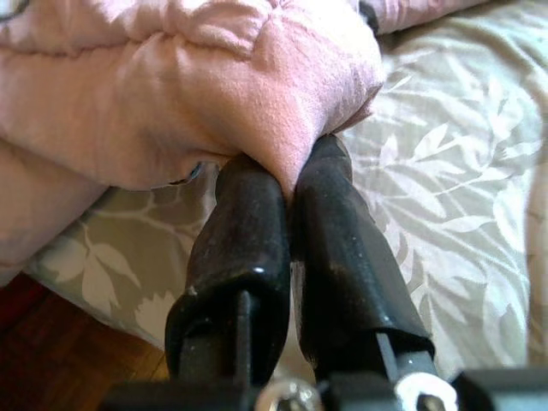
### Tell me whether the point at 122,210 is closer to the camera than the point at 220,27. (Y/N)
N

### Does the camera see the point at 69,154 from a shorter distance than the point at 156,310? (Y/N)
Y

### As seen in the photo, which lies farther from the camera: the point at 18,87 or the point at 467,141? Answer in a sentence.
The point at 467,141 is further.

### Not the pixel distance, the real one: how far is the point at 156,310 from the bed sheet at 445,197? Tell me briefly.
Roughly 0.202 metres.

### camera to the bed sheet at 445,197 distance pls
Answer in a sentence.
Its depth is about 0.222 metres.

### Depth reading at the point at 66,256? Tell me briefly.
About 0.230 metres from the camera.

